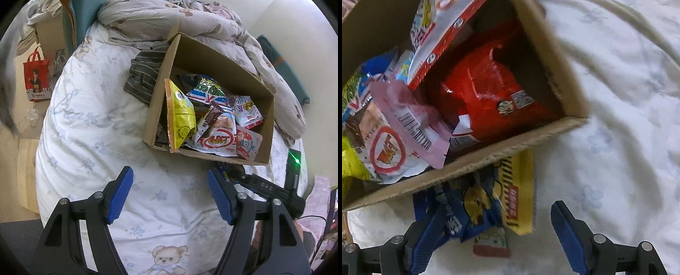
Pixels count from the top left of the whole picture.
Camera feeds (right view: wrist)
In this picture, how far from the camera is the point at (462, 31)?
10.8 cm
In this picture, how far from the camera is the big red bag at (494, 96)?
11.5 cm
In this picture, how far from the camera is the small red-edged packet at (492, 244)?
13.8 cm
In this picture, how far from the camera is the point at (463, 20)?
10.1 cm
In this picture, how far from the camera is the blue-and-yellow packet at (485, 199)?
10.5 cm
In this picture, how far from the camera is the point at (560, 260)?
11.5 cm
